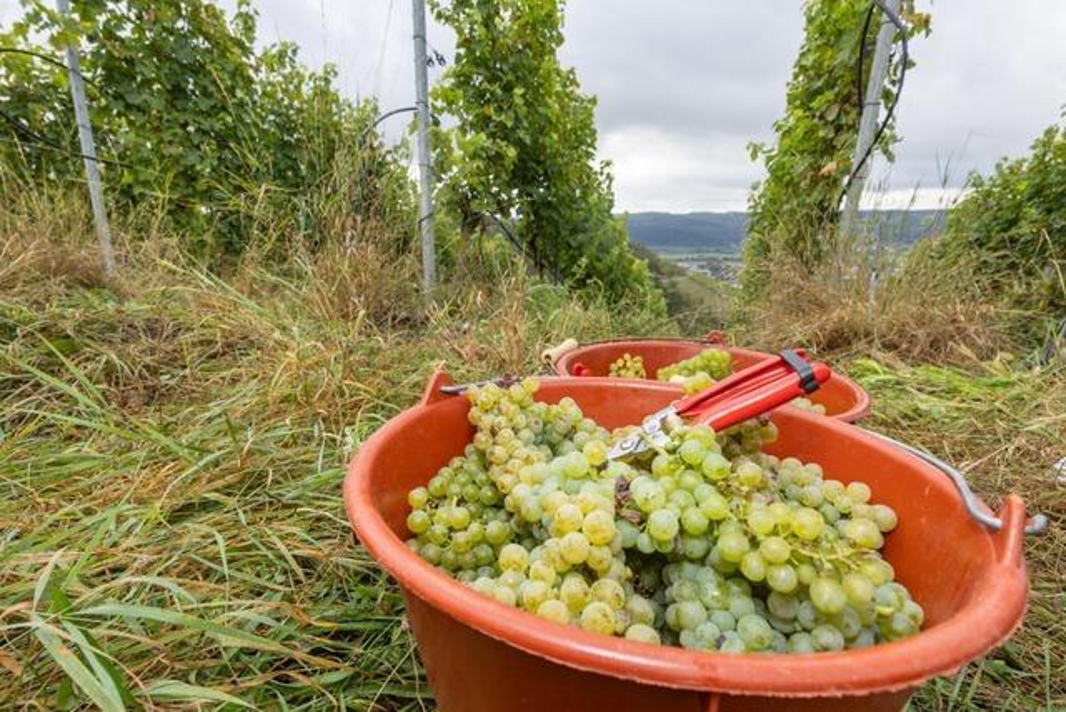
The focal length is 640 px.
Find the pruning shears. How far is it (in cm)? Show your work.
Location: (732, 399)
Opposite edges: (608, 451), (823, 364)
Apparent size = √((823 − 608)² + (451 − 364)²) = 232 px
Actual size ≈ 16.1 cm
Depth = focal length × actual size ÷ apparent size = 640 × 16.1 ÷ 232 = 44.4 cm
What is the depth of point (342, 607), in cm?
52.4
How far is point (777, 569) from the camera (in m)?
0.337
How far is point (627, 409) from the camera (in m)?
0.559
